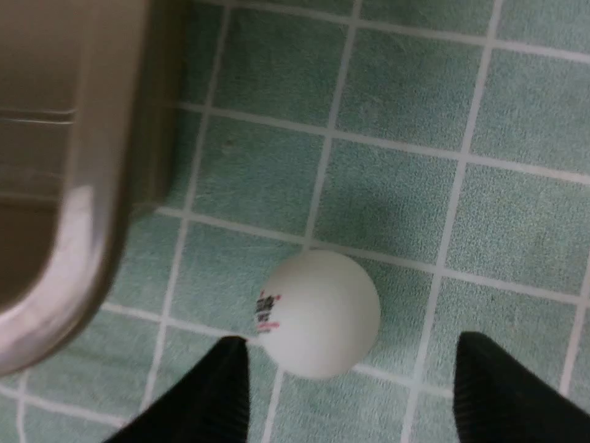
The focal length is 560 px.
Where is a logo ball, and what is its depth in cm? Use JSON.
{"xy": [319, 314], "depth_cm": 17.0}
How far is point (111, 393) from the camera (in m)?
0.22
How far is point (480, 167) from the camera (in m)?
0.20
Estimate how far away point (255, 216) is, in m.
0.21
